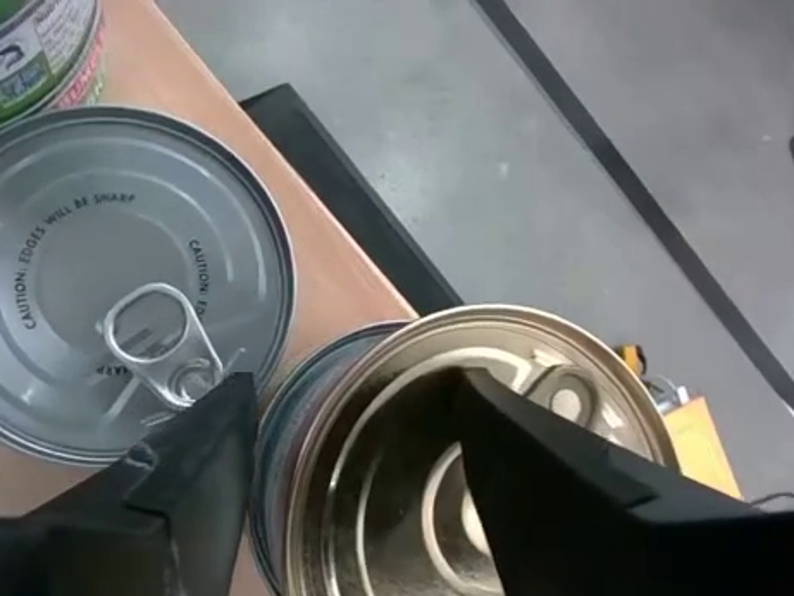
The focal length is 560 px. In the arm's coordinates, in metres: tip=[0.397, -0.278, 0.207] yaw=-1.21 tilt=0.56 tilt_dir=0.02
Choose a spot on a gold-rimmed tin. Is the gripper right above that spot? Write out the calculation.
Gold-rimmed tin: pixel (452, 452)
Going straight down, the gripper lands at: (369, 401)
Error right in the picture ≈ 0.013 m
Error up in the picture ≈ -0.009 m
Picture right, in the arm's axes = (cos(yaw), sin(yaw)) = (cos(-1.21), sin(-1.21)) = (0.353, -0.936)
Picture up, in the arm's axes = (-sin(yaw), cos(yaw)) = (0.936, 0.353)
Move = error right × picture right + error up × picture up = 0.013 × (0.353, -0.936) + (-0.009) × (0.936, 0.353) = (-0.004, -0.015) m
Goal = tip + move = (0.397, -0.278) + (-0.004, -0.015) = (0.393, -0.293) m
Length of the move = √((-0.004)² + (-0.015)²) = 0.016 m
Lined up (within 0.02 m)? 0.016 < 0.02, so yes
